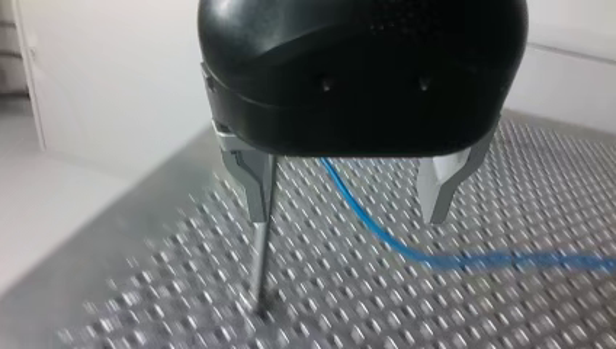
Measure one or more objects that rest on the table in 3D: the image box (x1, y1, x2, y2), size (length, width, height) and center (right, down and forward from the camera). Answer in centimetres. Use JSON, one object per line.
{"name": "thin metal rod", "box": [250, 220, 270, 311], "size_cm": [0.9, 0.6, 5.9], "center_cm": [-2.8, 5.4, 25.0]}

